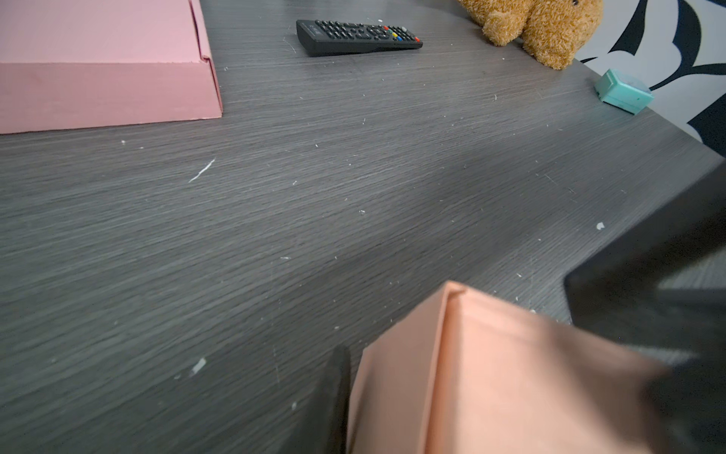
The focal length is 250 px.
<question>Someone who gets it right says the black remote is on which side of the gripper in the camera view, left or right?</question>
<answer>Left</answer>
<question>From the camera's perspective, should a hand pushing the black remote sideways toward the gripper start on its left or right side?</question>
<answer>Left</answer>
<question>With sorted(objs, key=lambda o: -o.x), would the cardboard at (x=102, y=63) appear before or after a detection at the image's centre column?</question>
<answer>After</answer>
